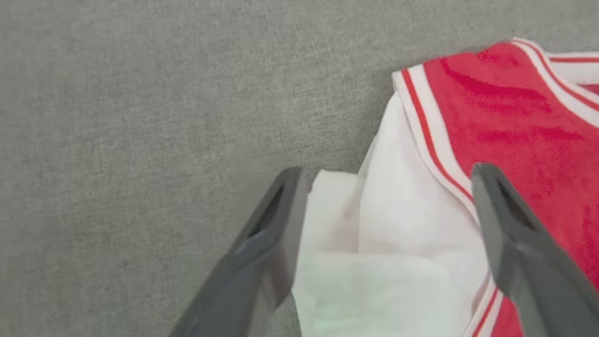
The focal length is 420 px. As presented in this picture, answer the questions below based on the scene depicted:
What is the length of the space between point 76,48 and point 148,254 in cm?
12.6

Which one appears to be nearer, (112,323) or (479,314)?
(479,314)

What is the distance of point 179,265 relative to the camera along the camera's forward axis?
0.697 ft

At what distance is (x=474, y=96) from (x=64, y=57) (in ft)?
0.74

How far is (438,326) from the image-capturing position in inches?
6.60

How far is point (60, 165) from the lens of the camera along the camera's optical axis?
0.763ft

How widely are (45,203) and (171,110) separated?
2.78 inches

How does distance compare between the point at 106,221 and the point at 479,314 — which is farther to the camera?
the point at 106,221

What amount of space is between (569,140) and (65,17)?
29.5 centimetres

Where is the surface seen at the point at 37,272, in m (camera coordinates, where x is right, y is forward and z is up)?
(-0.114, 0.217, -0.045)

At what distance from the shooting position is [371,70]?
236 mm

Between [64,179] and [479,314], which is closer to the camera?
[479,314]

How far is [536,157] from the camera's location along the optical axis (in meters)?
0.20

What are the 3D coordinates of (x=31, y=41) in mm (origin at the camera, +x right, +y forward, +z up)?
(-148, 259, 72)

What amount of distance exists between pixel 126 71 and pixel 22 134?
5.7 cm

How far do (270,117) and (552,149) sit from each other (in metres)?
0.15

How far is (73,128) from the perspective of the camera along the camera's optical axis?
0.24m

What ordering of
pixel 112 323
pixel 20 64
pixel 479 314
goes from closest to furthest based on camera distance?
1. pixel 479 314
2. pixel 112 323
3. pixel 20 64

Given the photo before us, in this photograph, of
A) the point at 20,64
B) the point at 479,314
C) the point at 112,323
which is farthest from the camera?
the point at 20,64

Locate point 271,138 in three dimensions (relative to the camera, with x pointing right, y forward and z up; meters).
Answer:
(-0.014, 0.228, 0.016)

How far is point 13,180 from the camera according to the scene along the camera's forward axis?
0.23 meters

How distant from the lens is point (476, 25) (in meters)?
0.24

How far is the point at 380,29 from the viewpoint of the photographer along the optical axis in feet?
0.80
